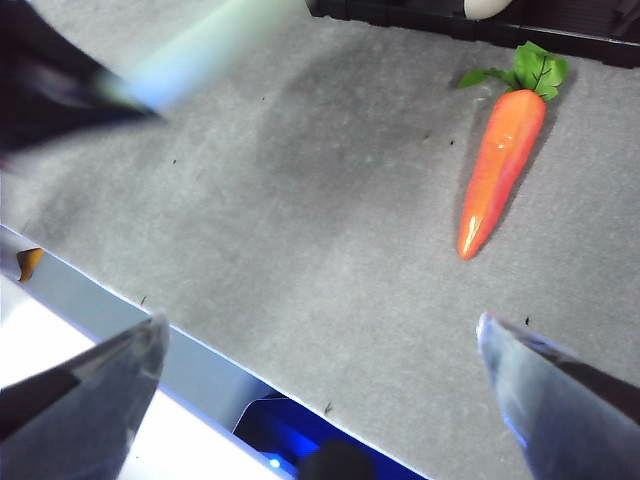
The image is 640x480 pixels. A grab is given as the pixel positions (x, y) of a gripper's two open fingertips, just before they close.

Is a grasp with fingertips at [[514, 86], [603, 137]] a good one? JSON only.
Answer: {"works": false, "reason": "slips"}

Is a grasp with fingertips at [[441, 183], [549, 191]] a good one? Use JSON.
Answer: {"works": true}

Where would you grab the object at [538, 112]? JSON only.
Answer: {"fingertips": [[460, 174], [528, 191]]}

